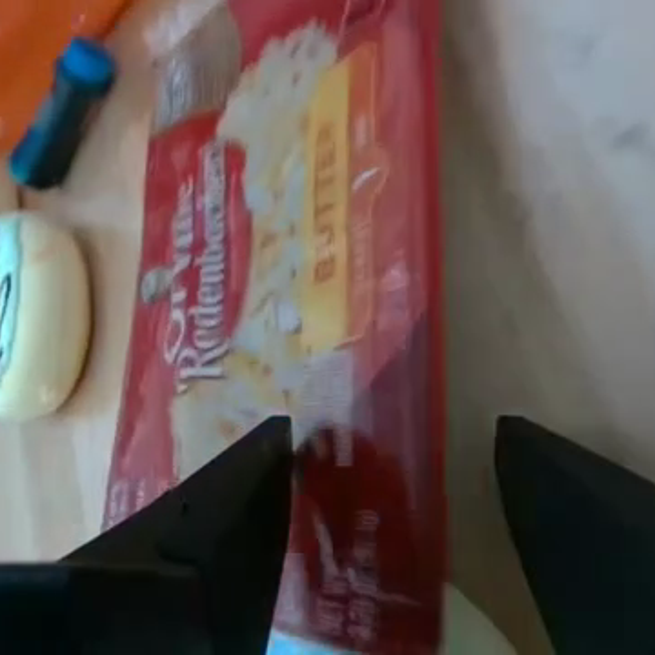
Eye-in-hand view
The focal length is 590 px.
Q1. Robot, how far forward along the approach axis is the red popcorn packet near (279, 273) from your fingertips?
A1. 2.1 centimeters

Q2. Which way to the red popcorn packet near (279, 273) from the tool tip, left or right?
A2. Left

Q3. In the camera's picture, would you move the gripper up or down to point at the red popcorn packet near (279, 273)?
A3. Up

